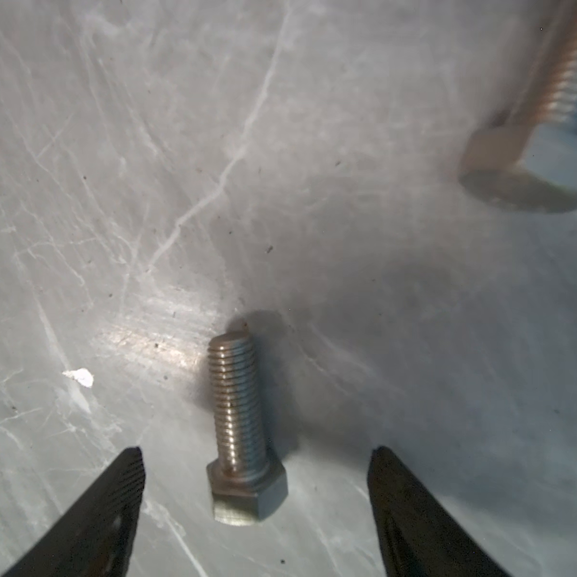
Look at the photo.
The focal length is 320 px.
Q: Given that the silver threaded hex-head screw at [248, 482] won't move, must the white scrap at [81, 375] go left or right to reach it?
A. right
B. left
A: A
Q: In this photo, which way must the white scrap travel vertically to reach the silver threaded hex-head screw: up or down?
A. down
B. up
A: A
